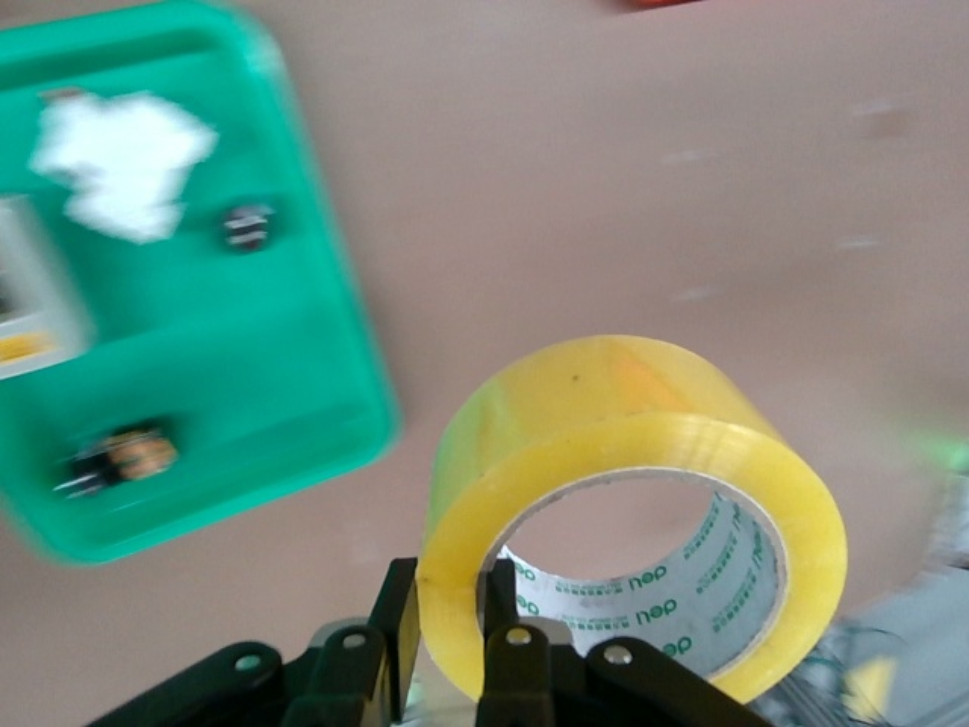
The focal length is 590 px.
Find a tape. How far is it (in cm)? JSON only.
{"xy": [600, 409], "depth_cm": 13.3}
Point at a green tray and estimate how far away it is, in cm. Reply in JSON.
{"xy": [244, 349], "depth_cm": 43.6}
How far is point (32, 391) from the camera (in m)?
0.40
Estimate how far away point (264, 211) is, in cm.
35.9
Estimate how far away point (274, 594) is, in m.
0.53
